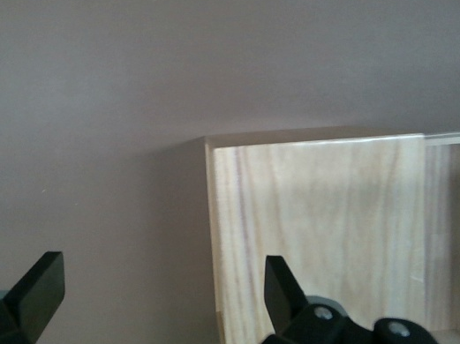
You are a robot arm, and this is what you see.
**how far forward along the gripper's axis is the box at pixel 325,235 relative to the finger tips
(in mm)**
The box at pixel 325,235: 258 mm.

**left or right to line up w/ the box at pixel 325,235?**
For the box at pixel 325,235, it's right.

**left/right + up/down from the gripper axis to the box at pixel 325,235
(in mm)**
You'd move 184 mm to the right and 73 mm down.

